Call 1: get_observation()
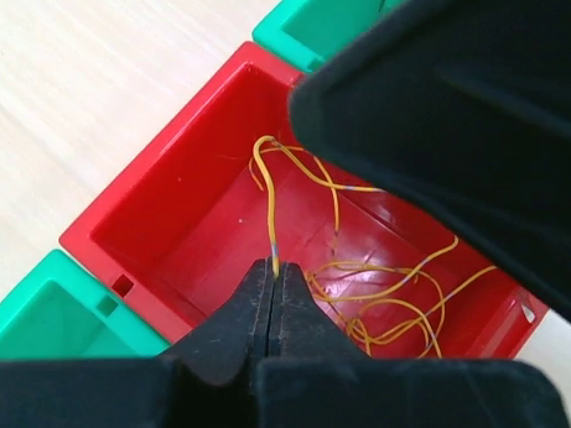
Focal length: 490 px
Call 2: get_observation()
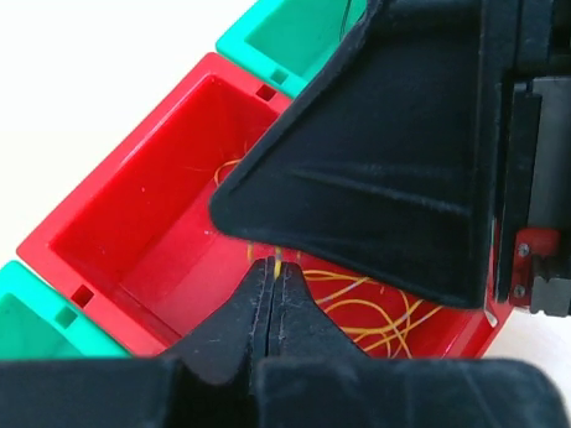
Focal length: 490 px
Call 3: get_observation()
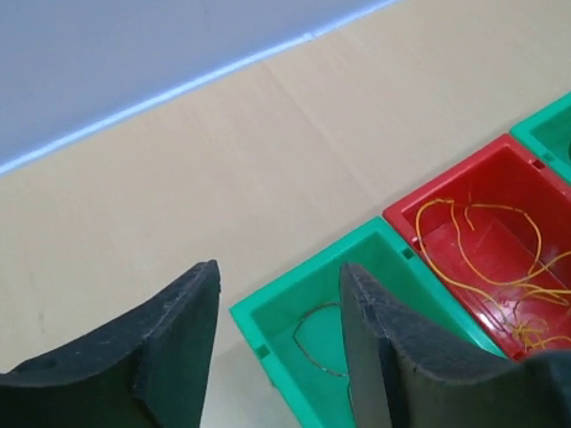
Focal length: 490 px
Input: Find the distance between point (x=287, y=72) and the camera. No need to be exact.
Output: Roughly 51 centimeters.
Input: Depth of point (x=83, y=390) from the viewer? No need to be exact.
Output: Roughly 6 centimeters.
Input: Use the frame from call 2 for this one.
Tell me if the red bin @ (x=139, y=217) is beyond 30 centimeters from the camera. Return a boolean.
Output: False
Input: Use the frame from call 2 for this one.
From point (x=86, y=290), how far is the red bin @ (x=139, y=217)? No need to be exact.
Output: Roughly 6 centimeters.
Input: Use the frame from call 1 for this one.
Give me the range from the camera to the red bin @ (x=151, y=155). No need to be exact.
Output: Roughly 20 centimeters.
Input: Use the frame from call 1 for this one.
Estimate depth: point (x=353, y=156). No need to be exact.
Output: Roughly 8 centimeters.
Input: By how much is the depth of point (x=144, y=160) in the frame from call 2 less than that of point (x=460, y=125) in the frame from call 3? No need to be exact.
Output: 25 centimeters.
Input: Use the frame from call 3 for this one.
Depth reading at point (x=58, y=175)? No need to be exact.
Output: Roughly 46 centimeters.
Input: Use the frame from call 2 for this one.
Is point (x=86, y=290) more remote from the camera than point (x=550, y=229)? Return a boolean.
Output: True
